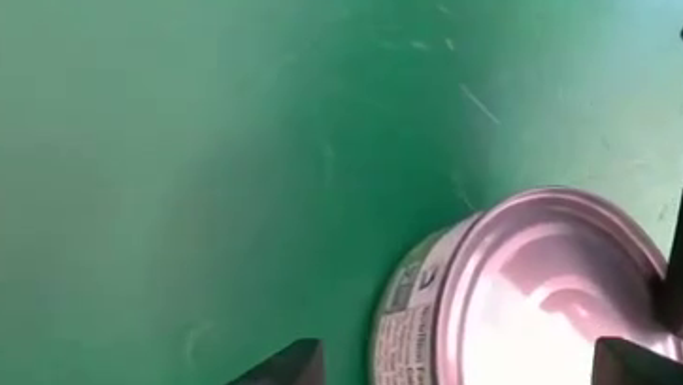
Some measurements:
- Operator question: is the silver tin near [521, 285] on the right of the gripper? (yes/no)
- Yes
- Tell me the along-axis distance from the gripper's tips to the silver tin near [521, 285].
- Still 3.4 cm.
